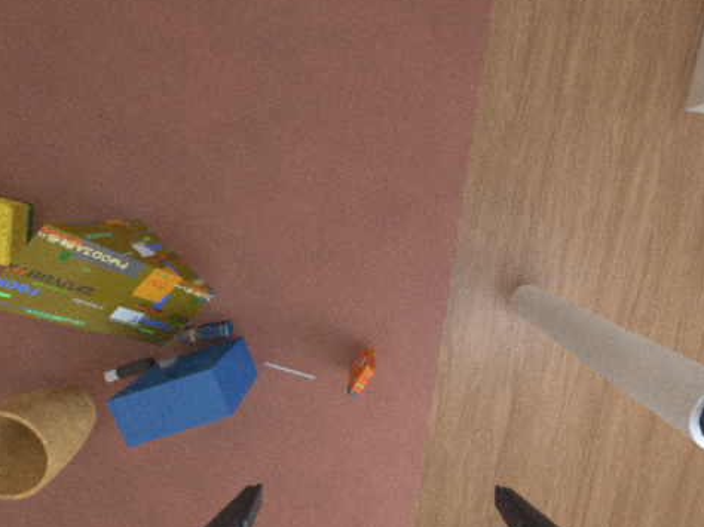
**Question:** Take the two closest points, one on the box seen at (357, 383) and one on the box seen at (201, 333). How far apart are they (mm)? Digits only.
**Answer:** 143

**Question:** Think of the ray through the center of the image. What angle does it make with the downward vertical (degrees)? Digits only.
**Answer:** 7

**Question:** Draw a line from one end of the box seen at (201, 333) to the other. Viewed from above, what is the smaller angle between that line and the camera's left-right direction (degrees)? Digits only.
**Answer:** 8

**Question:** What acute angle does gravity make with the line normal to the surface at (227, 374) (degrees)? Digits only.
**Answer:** 90

